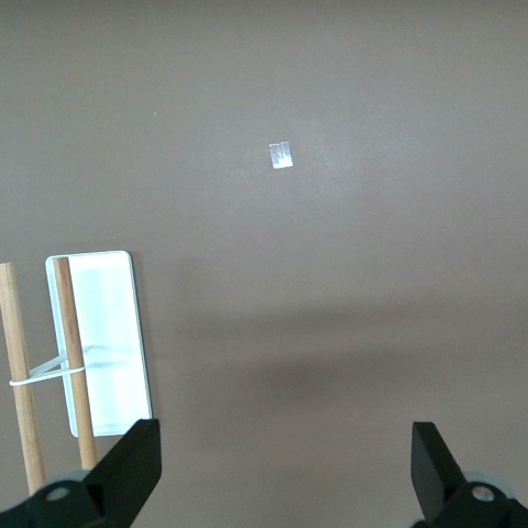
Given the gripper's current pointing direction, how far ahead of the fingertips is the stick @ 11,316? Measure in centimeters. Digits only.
24.2
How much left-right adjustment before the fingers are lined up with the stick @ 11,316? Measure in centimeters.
left: 28.1
